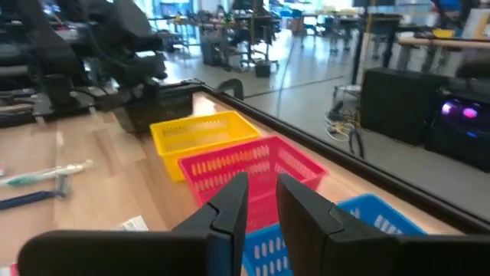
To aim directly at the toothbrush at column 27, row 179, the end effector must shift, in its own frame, down.
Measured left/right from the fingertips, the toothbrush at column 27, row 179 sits 13.0 inches to the left.
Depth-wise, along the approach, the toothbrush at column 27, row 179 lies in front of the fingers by 8.9 inches.
